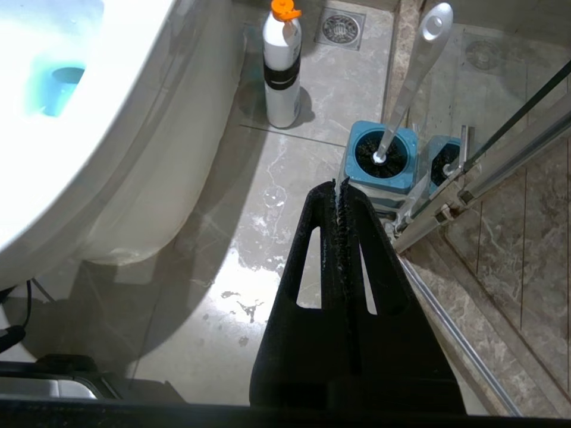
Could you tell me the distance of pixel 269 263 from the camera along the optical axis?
0.686 metres

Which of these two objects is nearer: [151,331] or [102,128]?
[102,128]

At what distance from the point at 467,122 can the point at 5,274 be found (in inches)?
17.38

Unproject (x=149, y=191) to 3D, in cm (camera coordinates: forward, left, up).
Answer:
(58.0, 20.3, 3.4)

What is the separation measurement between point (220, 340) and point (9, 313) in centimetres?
36.9

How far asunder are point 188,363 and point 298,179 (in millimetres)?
378

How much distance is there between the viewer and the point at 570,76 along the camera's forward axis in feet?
0.751

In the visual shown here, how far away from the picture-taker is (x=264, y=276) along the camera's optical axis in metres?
0.678

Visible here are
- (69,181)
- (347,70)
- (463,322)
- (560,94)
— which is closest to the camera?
(560,94)

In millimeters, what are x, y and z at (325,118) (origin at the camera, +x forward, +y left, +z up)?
(774, -82, 194)

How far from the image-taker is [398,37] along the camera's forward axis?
0.784 metres

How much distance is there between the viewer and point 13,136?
494mm

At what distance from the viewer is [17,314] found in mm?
666

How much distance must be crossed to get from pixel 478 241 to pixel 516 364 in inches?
8.38

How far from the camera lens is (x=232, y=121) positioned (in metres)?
0.768

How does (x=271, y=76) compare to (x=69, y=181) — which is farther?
(x=271, y=76)

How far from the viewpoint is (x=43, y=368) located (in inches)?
18.48

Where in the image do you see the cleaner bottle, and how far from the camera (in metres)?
[281,65], 0.587 metres
